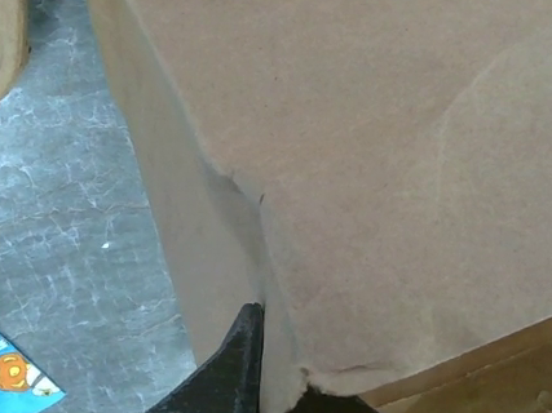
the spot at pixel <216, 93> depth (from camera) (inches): 5.9
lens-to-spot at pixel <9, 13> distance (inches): 10.1
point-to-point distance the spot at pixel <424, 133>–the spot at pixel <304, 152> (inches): 1.3
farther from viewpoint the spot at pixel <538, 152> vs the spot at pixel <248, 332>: spot at pixel <538, 152>
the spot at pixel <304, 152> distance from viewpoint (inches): 5.4
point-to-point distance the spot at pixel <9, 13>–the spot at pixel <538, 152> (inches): 9.1
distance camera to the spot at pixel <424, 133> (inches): 5.7
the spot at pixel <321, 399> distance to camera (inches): 3.2
